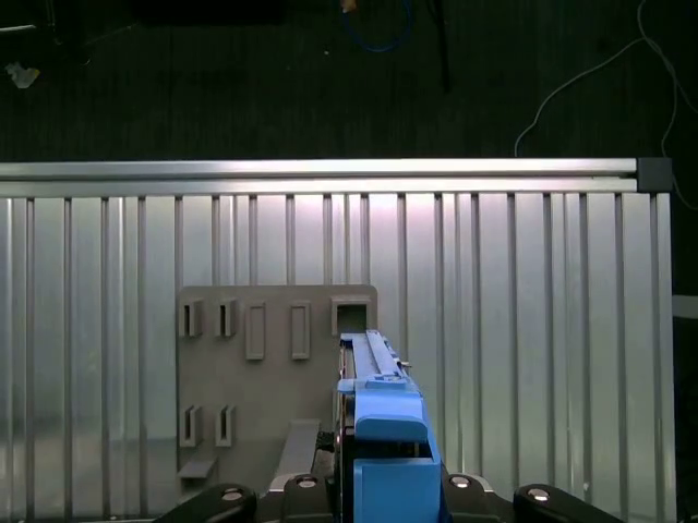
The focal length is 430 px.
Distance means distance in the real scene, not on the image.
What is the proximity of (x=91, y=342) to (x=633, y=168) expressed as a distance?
0.61 meters

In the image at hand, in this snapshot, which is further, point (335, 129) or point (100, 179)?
point (335, 129)

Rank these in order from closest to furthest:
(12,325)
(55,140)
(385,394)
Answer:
(385,394), (12,325), (55,140)

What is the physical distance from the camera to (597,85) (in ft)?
4.22

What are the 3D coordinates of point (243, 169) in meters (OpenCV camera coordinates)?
(-0.112, -0.104, 0.459)

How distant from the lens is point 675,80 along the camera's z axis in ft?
4.25

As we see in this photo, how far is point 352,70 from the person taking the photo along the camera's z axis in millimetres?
1269

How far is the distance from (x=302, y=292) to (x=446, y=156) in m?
0.95

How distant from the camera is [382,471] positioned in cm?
10.5

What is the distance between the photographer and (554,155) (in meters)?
1.28

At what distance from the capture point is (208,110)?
1.26m

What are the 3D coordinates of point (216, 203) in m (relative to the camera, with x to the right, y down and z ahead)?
(-0.142, -0.068, 0.461)

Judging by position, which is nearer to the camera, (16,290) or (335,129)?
(16,290)

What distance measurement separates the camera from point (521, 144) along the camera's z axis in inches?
50.18

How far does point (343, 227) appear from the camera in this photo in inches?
18.19

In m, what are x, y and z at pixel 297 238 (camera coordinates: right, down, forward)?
(-0.056, -0.031, 0.460)

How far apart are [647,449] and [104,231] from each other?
631mm

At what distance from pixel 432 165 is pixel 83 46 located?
51.46 inches

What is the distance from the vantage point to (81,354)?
0.45m

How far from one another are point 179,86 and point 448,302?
45.58 inches

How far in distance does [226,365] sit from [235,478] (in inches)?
4.70

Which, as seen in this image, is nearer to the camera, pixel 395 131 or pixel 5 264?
pixel 5 264

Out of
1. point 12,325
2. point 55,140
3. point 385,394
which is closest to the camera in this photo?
point 385,394
